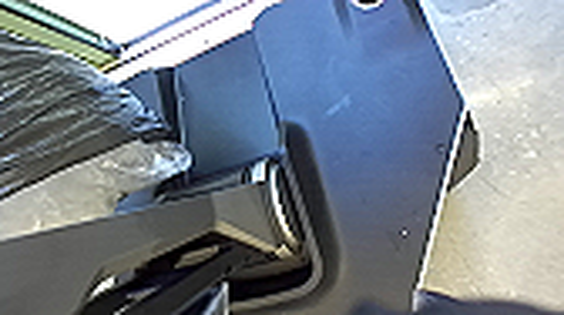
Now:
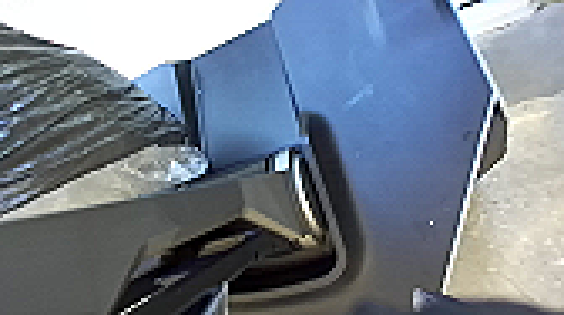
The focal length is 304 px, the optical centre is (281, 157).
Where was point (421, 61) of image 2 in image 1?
[396, 69]
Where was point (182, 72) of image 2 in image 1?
[165, 79]
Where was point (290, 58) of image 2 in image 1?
[270, 67]
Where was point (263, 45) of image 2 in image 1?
[245, 53]
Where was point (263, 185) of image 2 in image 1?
[238, 198]
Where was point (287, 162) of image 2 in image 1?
[263, 173]
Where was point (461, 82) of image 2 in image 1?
[434, 89]
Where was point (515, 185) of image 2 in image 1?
[494, 188]
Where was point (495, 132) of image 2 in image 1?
[468, 137]
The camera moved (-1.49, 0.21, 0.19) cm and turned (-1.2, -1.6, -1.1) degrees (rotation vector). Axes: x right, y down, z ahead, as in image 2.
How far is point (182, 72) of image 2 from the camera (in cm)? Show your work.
Match in image 1: (165, 79)
Lens distortion: small
Corrected for the turn = (165, 79) rotated by (1.2, 1.6, 1.1) degrees = (176, 71)
Parallax in x = 176 - 182 = -6 px, too small to triangulate
Depth by eye ≈ 56.6 cm
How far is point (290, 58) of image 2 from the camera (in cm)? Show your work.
Match in image 1: (270, 67)
Lens distortion: small
Corrected for the turn = (270, 67) rotated by (1.2, 1.6, 1.1) degrees = (280, 60)
Parallax in x = 280 - 290 = -10 px
Pixels from centre = 280 - 281 = -1 px
Depth = (focal length × move right - pixels from centre × move ahead) / parallax = (304 × (-1.49) - (-1) × 0.19) / (-10) = (-452.96 - (-0.19)) / (-10) = -452.77 / (-10) = 45.3 cm
